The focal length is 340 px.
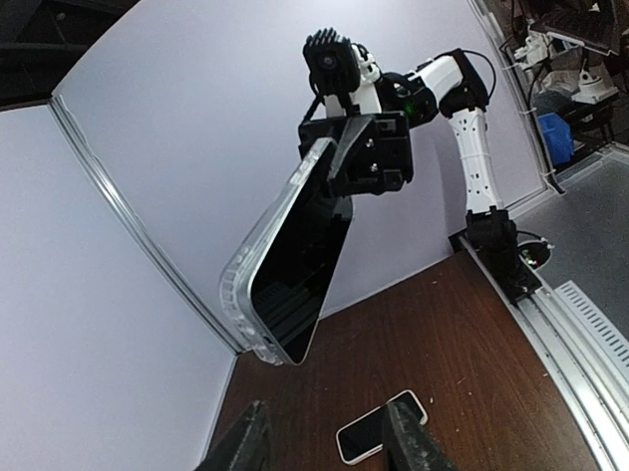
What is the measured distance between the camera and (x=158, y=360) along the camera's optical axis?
2.356 feet

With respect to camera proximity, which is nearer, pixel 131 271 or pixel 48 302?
pixel 48 302

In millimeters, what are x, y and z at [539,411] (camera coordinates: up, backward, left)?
(-235, -337, -302)

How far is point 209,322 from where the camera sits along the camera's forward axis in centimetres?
95.9

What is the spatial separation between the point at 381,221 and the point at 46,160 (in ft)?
2.881

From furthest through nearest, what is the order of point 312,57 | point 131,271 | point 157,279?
point 157,279
point 131,271
point 312,57

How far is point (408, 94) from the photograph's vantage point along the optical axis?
0.360 m

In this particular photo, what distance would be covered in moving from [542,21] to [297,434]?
0.965 metres

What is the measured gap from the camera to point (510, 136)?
27.31 inches

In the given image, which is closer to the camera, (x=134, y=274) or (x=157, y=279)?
(x=134, y=274)

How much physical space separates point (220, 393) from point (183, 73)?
836mm

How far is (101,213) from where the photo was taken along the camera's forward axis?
78.4 centimetres

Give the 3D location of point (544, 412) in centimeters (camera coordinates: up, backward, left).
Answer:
(-23.5, -33.0, -30.6)

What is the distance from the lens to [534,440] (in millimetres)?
308

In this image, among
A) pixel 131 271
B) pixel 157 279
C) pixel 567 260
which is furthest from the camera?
pixel 157 279

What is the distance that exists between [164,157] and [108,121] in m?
0.211

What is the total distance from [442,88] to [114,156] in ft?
2.697

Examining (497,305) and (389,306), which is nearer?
(497,305)

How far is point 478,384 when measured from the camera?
43.8cm

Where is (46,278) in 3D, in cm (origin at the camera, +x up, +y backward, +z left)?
(-8.5, -54.5, 56.2)

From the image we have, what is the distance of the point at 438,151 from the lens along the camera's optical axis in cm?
72.8

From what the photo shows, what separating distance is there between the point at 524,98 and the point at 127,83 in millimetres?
977

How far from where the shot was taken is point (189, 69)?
2.278ft
